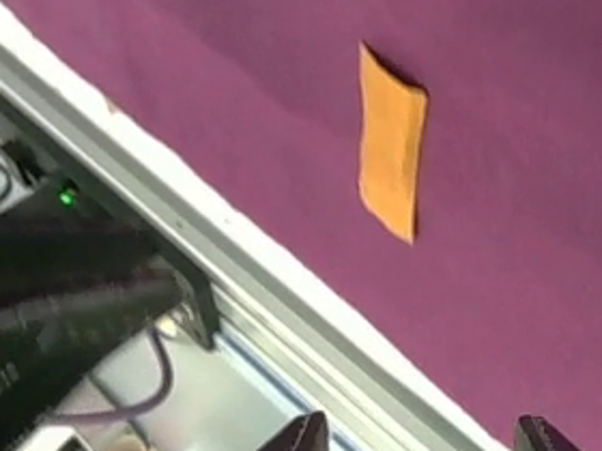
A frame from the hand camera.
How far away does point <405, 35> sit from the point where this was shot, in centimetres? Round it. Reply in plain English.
The camera's distance to point <405, 35> comes out to 21cm.
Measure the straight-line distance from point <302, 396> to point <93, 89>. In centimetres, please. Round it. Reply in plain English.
The distance separating point <302, 396> and point <93, 89> is roughly 18cm.
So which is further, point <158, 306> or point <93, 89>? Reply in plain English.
Between point <158, 306> and point <93, 89>, the greater distance from the camera belongs to point <93, 89>.
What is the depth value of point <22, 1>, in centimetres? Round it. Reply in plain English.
Point <22, 1> is at a depth of 40cm.
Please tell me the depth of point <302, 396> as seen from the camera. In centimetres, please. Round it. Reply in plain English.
Seen from the camera, point <302, 396> lies at a depth of 44cm.
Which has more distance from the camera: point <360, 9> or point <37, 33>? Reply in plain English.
Between point <37, 33> and point <360, 9>, the greater distance from the camera belongs to point <37, 33>.
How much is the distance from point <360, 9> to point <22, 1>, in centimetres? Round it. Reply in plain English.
Measured in 3D, the distance from point <360, 9> to point <22, 1> is 23cm.
